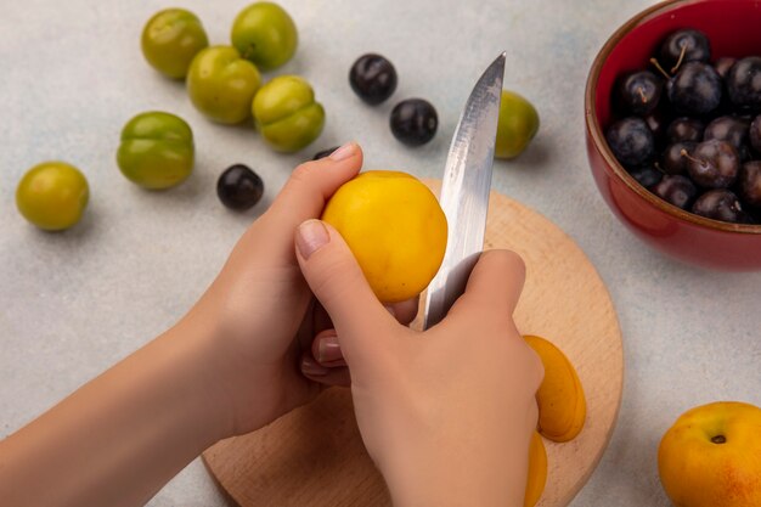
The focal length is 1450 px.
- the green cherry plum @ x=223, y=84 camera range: 79.3 cm
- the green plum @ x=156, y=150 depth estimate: 77.0 cm
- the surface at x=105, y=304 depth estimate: 76.1 cm
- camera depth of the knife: 65.1 cm
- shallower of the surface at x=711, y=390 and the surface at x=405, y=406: the surface at x=405, y=406
